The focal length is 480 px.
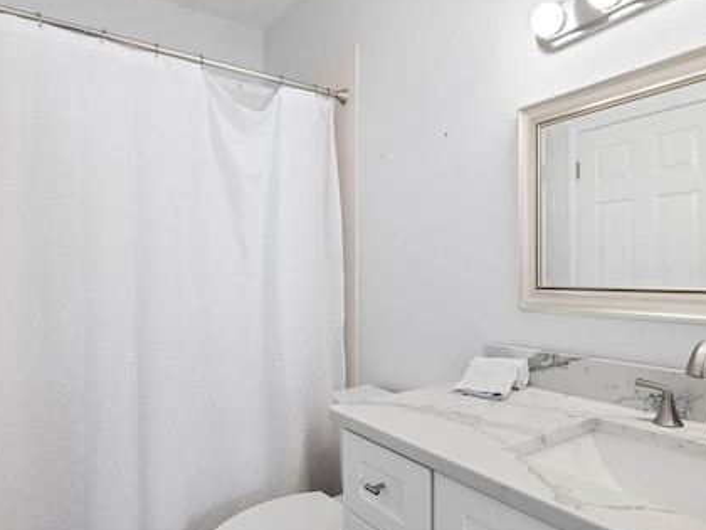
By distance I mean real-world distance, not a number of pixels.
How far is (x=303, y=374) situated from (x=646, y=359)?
122cm

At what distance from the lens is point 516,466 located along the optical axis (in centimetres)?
74

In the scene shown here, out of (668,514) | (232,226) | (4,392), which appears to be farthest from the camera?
(232,226)

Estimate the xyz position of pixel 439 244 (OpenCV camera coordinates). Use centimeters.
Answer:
(29, -6, 156)

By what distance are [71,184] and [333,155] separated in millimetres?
922

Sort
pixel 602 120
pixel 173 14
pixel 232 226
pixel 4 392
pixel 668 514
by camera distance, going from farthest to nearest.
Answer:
pixel 173 14, pixel 232 226, pixel 4 392, pixel 602 120, pixel 668 514

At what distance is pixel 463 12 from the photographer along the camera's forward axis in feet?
4.84

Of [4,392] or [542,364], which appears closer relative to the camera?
[542,364]

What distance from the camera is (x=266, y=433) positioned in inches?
71.5

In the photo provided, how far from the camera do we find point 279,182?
6.14 feet

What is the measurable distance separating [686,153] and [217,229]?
142cm

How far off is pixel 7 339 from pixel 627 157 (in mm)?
1717

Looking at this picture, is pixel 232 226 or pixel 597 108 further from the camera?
pixel 232 226

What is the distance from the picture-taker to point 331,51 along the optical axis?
216 cm

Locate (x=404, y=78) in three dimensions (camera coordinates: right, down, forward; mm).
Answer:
(188, -658, 1723)

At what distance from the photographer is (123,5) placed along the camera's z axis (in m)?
2.41

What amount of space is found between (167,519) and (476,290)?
1.25m

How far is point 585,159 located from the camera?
3.84 ft

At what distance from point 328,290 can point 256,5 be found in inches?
60.7

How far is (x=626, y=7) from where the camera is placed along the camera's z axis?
3.44ft

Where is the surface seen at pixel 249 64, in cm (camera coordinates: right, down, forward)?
(-55, -110, 275)

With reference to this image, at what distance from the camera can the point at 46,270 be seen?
59.4 inches
